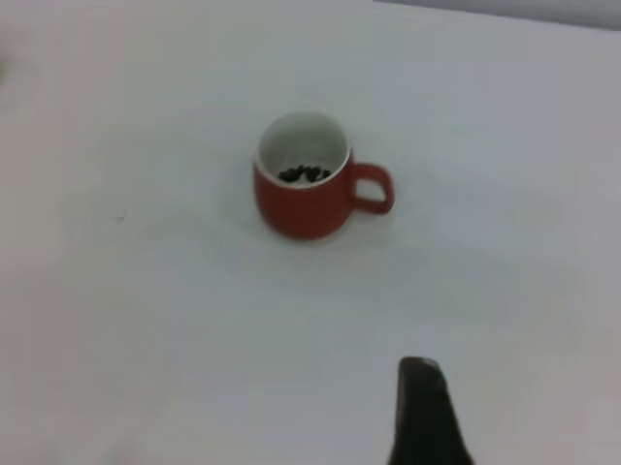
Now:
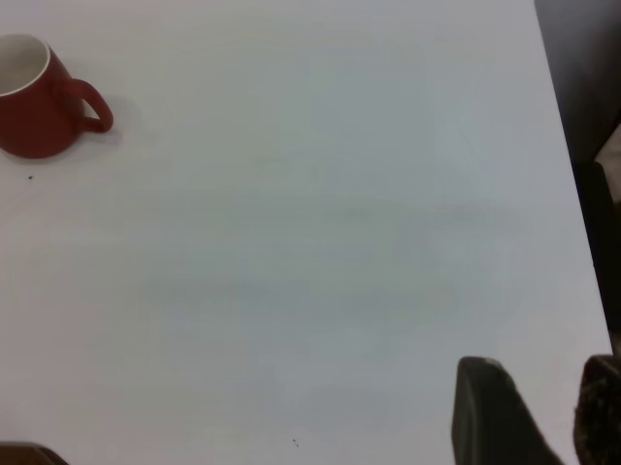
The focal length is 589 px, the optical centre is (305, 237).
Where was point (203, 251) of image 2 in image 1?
[279, 326]
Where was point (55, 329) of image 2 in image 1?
[120, 388]
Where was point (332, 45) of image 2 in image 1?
[447, 109]
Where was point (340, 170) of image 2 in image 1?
[437, 258]
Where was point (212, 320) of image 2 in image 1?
[279, 407]
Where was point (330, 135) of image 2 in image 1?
[431, 214]
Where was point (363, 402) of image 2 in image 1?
out of view
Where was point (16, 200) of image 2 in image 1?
[102, 238]
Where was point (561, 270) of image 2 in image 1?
out of view
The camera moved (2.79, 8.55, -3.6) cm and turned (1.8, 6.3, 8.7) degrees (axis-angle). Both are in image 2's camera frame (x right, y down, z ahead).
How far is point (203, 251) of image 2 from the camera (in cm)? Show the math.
In image 1: (279, 326)
Lens distortion: small
Without the rotation = (279, 326) rotated by (-1.8, -6.3, -8.7) degrees = (229, 354)
Parallax in y = 354 - 251 = 103 px
Pixels from centre = 354 - 237 = 117 px
Depth = (focal length · move down - pixels from centre · move ahead) / parallax = (589 · 8.55 - 117 · (-3.6)) / 103 = (5035.95 - (-421.2)) / 103 = 5457.15 / 103 = 53.0 cm
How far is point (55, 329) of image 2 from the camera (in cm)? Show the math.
In image 1: (120, 388)
Lens distortion: small
Without the rotation = (120, 388) rotated by (-1.8, -6.3, -8.7) degrees = (72, 447)
Parallax in y = 447 - 329 = 118 px
Pixels from centre = 447 - 237 = 210 px
Depth = (focal length · move down - pixels from centre · move ahead) / parallax = (589 · 8.55 - 210 · (-3.6)) / 118 = (5035.95 - (-756)) / 118 = 5791.95 / 118 = 49.1 cm
